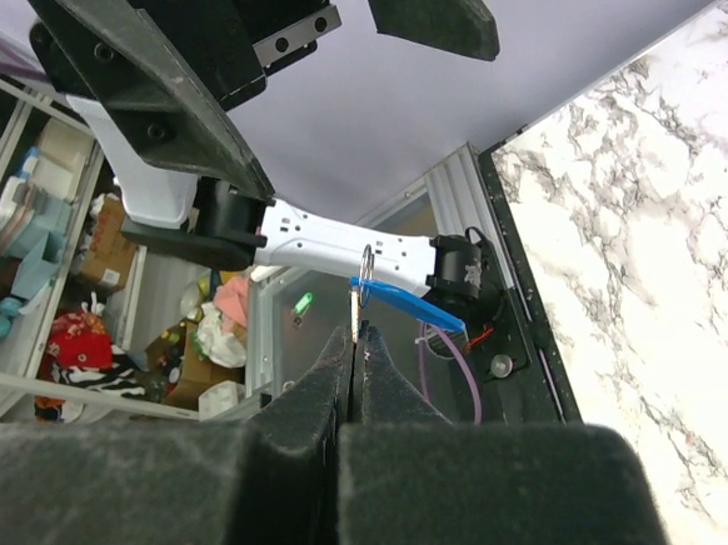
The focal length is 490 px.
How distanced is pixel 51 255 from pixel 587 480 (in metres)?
2.374

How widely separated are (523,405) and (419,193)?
41.5cm

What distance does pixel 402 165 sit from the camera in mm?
841

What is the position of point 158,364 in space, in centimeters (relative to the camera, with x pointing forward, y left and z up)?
(217.9, 90.4, -40.4)

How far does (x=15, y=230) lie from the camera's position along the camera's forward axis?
6.419 ft

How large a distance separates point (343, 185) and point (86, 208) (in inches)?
71.28

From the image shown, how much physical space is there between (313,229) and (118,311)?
6.502 feet

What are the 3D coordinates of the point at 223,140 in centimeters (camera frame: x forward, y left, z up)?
(13.8, 3.9, 3.7)

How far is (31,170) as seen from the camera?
6.922ft

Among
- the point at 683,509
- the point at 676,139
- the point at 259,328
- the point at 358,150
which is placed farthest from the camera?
the point at 259,328

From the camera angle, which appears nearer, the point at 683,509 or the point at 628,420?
the point at 683,509

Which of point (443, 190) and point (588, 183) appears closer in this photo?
point (588, 183)

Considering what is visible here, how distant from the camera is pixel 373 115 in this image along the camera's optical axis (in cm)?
74.8

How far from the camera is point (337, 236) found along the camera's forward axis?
529mm

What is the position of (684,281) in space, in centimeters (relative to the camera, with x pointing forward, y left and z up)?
(50.7, -34.1, -1.0)

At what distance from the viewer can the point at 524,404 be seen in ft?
1.910

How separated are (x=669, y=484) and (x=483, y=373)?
9.31 inches

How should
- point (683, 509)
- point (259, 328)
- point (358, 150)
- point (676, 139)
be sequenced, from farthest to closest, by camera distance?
point (259, 328) → point (358, 150) → point (676, 139) → point (683, 509)

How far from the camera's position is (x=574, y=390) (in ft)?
1.795

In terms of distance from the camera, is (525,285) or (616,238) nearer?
(616,238)

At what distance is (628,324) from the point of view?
0.532 m

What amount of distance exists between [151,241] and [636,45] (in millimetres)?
692

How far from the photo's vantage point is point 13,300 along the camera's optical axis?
200.2cm
